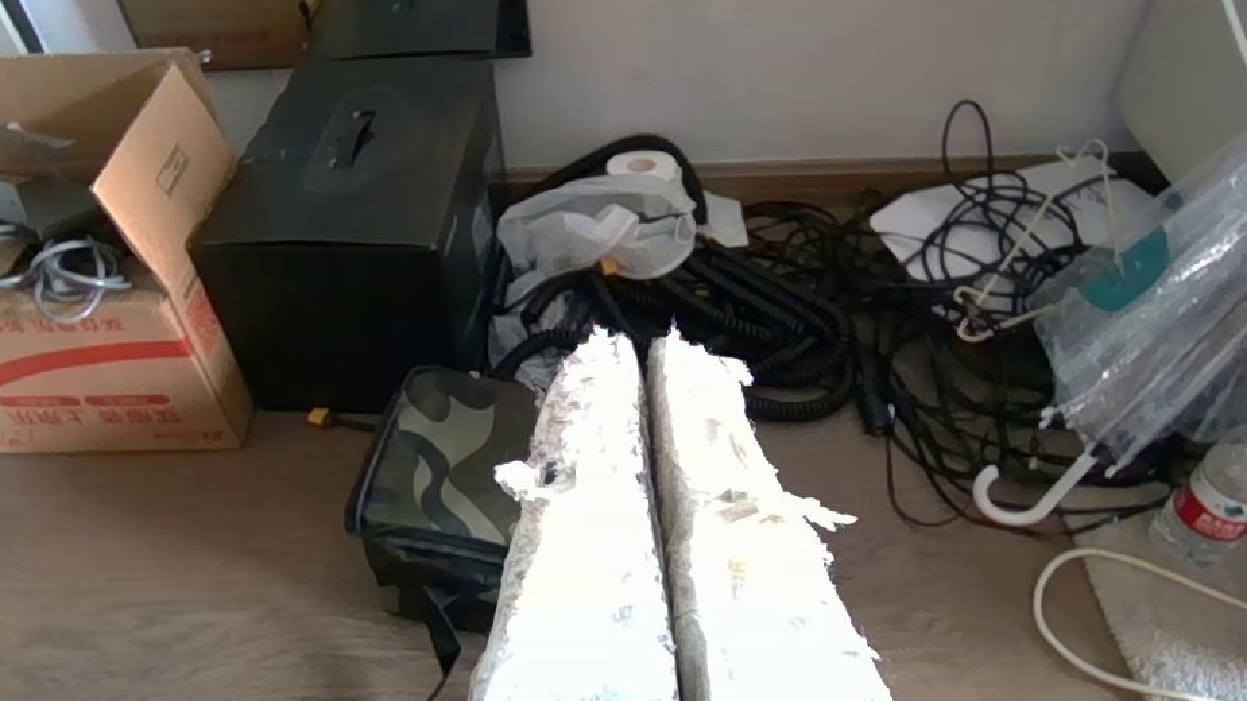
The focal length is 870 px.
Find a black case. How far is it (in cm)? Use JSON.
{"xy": [344, 244], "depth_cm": 83.3}
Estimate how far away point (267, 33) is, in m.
1.13
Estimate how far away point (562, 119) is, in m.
1.17
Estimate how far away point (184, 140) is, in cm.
88.7
